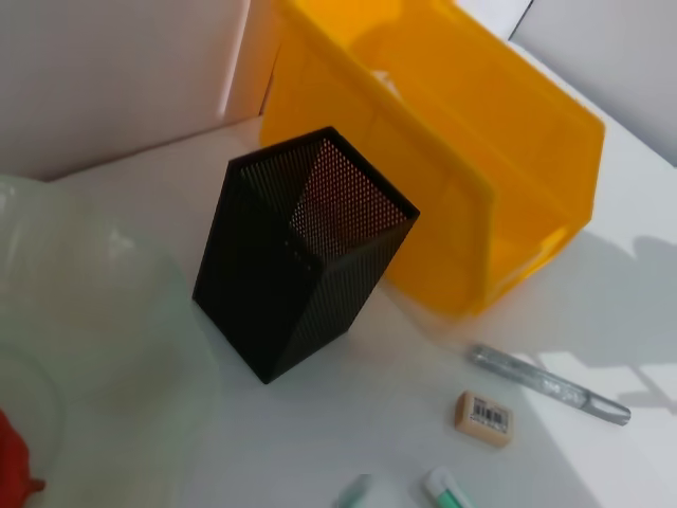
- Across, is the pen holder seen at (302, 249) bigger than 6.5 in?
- No
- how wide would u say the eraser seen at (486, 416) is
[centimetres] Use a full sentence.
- Width-wise, the eraser seen at (486, 416) comes in at 2.5 cm.
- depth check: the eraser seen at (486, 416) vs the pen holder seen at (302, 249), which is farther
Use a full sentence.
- Of the eraser seen at (486, 416) and the pen holder seen at (302, 249), the camera is farther from the eraser.
